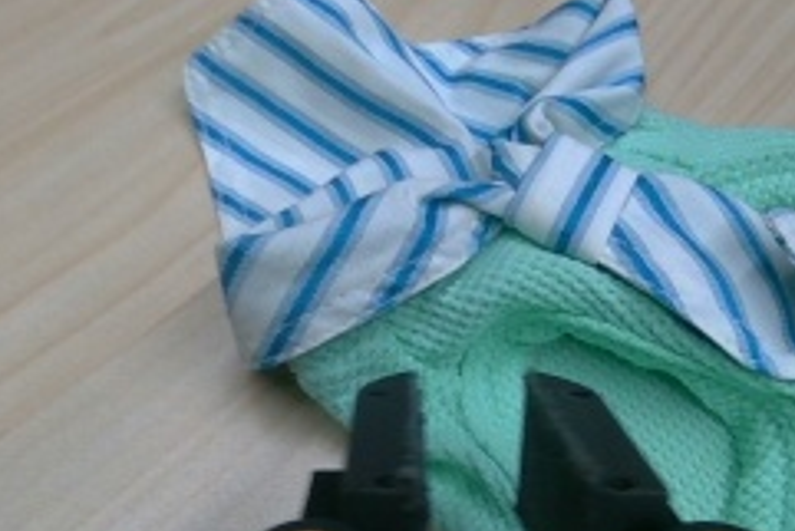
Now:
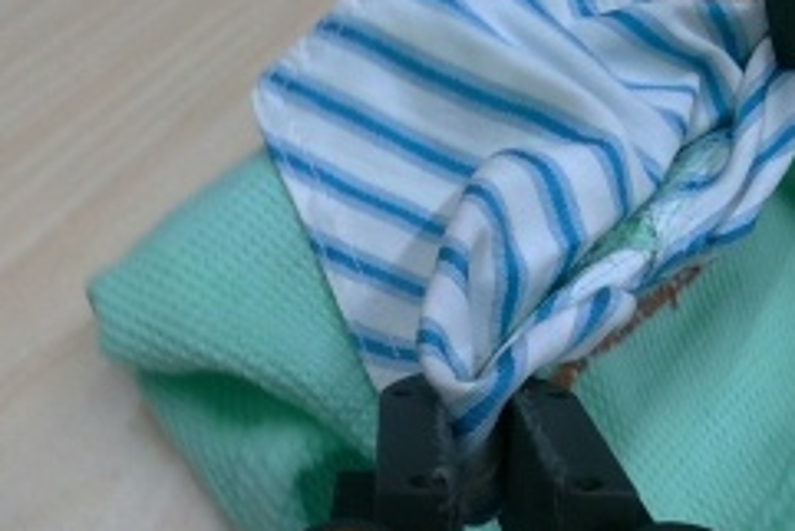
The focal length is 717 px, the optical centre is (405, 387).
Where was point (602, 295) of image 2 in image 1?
moved
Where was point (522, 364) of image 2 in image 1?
moved
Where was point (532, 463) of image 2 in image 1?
on the gripper
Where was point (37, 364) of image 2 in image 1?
out of view
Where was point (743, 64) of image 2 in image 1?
out of view
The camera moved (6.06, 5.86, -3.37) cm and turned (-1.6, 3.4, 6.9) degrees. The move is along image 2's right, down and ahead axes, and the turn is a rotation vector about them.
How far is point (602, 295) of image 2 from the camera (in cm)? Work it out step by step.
Match in image 1: it moved, so can't triangulate
Depth by eye ~ 10.1 cm
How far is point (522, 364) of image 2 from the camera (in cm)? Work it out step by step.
Match in image 1: it moved, so can't triangulate
Depth by eye ~ 9.7 cm
